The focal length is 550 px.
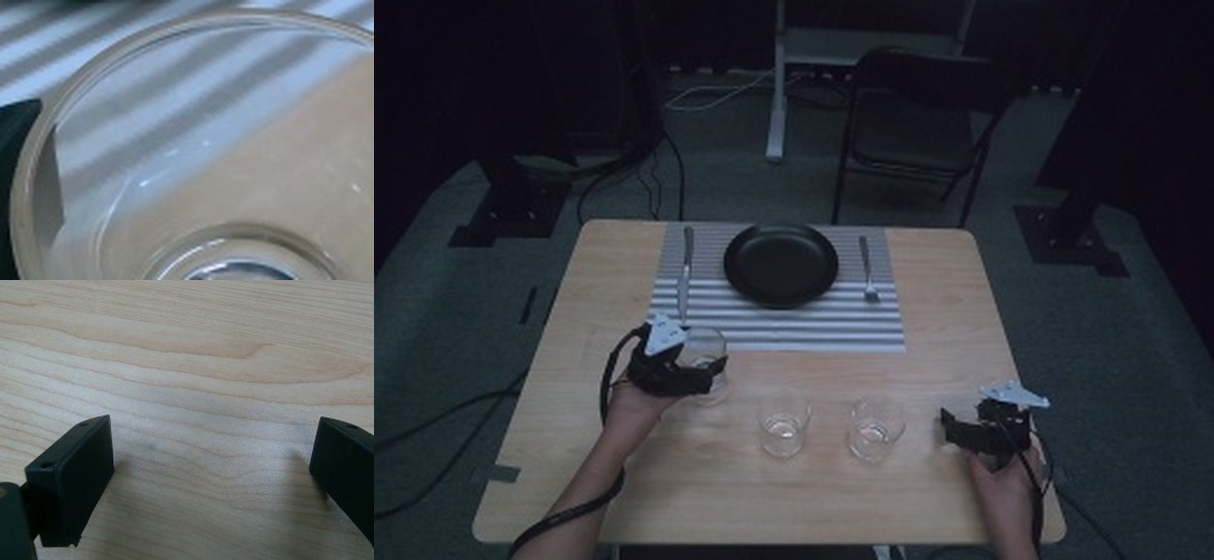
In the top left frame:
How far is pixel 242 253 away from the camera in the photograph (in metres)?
0.140

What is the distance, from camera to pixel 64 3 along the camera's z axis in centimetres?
26.3

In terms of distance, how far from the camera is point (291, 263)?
0.451ft

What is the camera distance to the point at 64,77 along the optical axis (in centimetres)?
23.3

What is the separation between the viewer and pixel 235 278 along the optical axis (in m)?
0.137

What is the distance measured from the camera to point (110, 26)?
0.827ft

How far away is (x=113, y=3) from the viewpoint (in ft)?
0.861

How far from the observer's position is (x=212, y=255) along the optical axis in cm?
13.9
